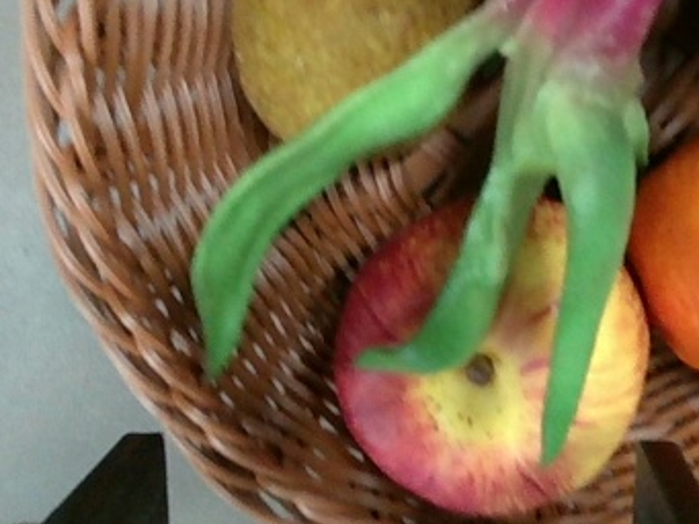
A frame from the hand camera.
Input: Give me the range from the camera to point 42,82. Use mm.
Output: 168 mm.
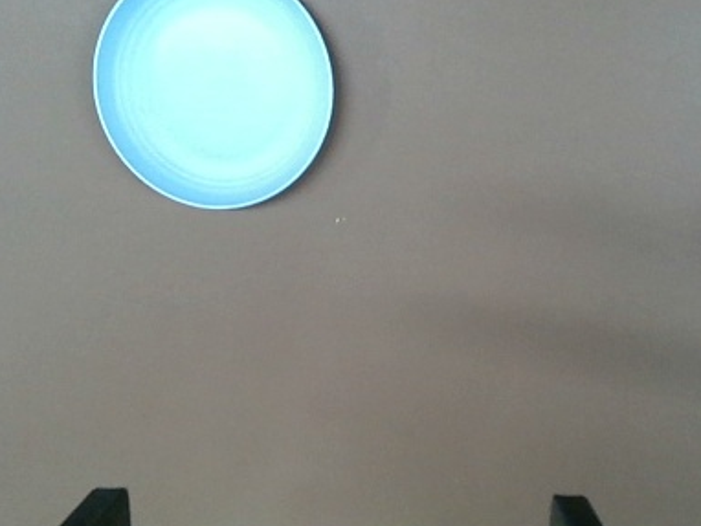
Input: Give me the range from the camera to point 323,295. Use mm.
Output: 648 mm.
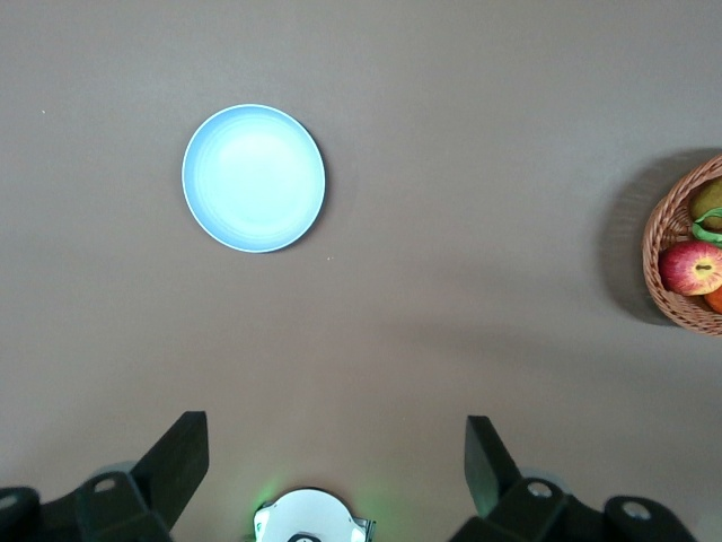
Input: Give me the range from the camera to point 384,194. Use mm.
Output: 618 mm.
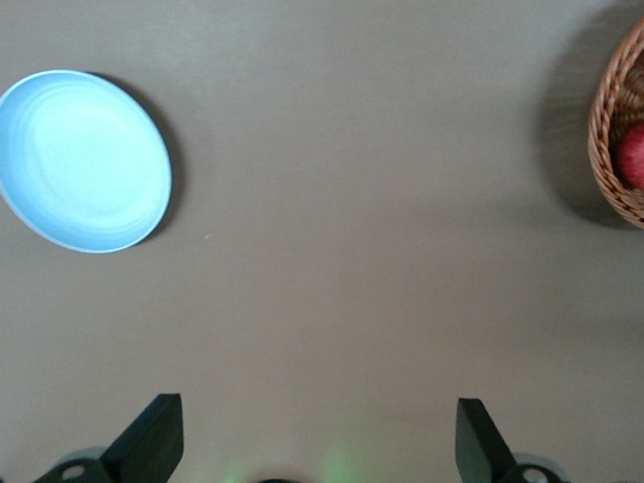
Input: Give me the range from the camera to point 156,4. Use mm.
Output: 477 mm.
